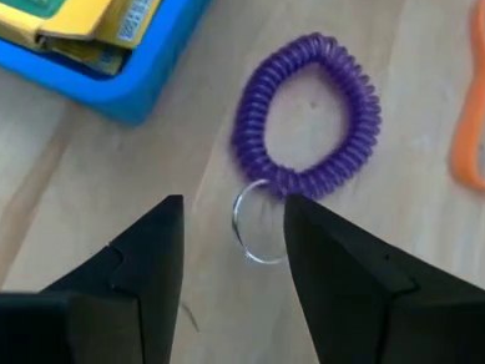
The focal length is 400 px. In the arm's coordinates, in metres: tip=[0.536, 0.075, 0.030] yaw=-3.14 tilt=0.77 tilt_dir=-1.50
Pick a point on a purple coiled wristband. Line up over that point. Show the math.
Purple coiled wristband: pixel (307, 116)
Where the gripper would land: (231, 223)
Gap right in the image ≈ 0.026 m
Gap up in the image ≈ 0.035 m
Image right, in the arm's axes = (cos(yaw), sin(yaw)) = (cos(-3.14), sin(-3.14)) = (-1.000, -0.002)
Image up, in the arm's axes = (-sin(yaw), cos(yaw)) = (0.002, -1.000)
Move = gap right × image right + gap up × image up = 0.026 × (-1.000, -0.002) + 0.035 × (0.002, -1.000) = (-0.026, -0.035) m
Target = tip + move = (0.536, 0.075) + (-0.026, -0.035) = (0.510, 0.040) m
Distance to move = √((-0.026)² + (-0.035)²) = 0.044 m
Lined up already (within 0.02 m)? 0.044 ≥ 0.02, so no
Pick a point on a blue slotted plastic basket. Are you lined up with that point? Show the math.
Blue slotted plastic basket: pixel (111, 91)
Where the gripper would land: (231, 223)
Gap right in the image ≈ -0.024 m
Gap up in the image ≈ 0.015 m
Image right, in the arm's axes = (cos(yaw), sin(yaw)) = (cos(-3.14), sin(-3.14)) = (-1.000, -0.002)
Image up, in the arm's axes = (-sin(yaw), cos(yaw)) = (0.002, -1.000)
Move = gap right × image right + gap up × image up = -0.024 × (-1.000, -0.002) + 0.015 × (0.002, -1.000) = (0.024, -0.015) m
Target = tip + move = (0.536, 0.075) + (0.024, -0.015) = (0.560, 0.060) m
Distance to move = √(0.024² + (-0.015)²) = 0.028 m
Lined up (within 0.02 m)? 0.028 ≥ 0.02, so no
